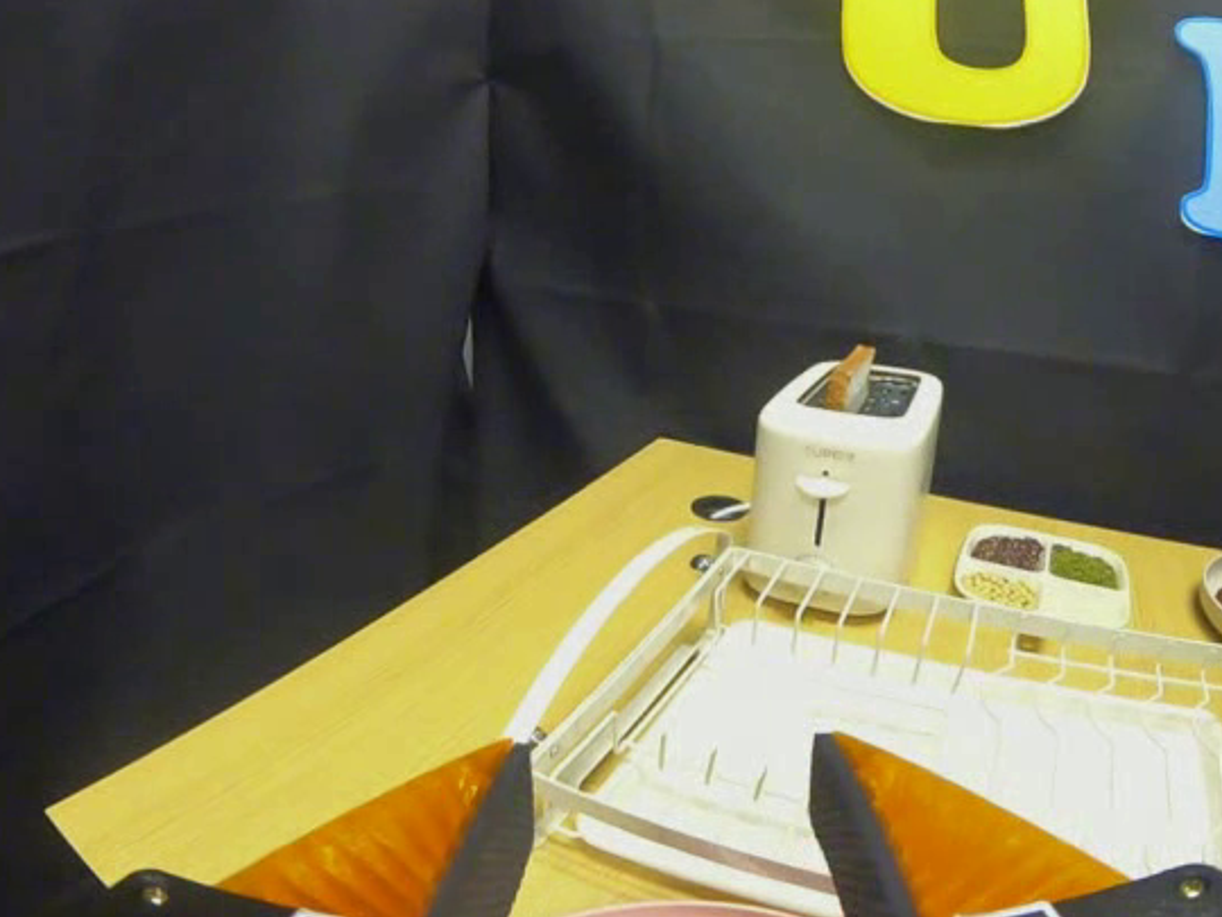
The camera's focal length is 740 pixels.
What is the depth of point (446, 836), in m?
0.10
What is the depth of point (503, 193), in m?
0.96
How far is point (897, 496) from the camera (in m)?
0.51
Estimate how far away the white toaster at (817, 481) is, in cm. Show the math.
Real span ≈ 12.5 cm
Opposite edges: (754, 473), (925, 497)
Span in pixels = sqrt((925 - 754)^2 + (497 - 473)^2) = 173 px
Depth = focal length * real span / span in pixels = 740 * 12.5 / 173 = 53.5 cm
